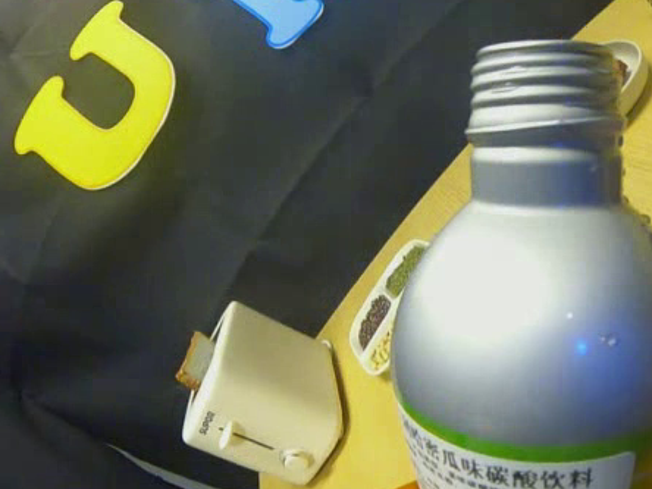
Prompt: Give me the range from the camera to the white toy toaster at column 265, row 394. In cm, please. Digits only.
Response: 42.1

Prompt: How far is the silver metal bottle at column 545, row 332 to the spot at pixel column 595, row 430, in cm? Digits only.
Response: 2.0

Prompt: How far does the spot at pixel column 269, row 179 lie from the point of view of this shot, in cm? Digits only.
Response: 72.4

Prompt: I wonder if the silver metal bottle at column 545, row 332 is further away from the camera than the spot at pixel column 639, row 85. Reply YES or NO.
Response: NO

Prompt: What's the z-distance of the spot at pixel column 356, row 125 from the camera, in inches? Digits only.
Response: 27.8

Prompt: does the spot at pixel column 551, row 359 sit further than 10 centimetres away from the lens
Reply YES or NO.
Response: NO

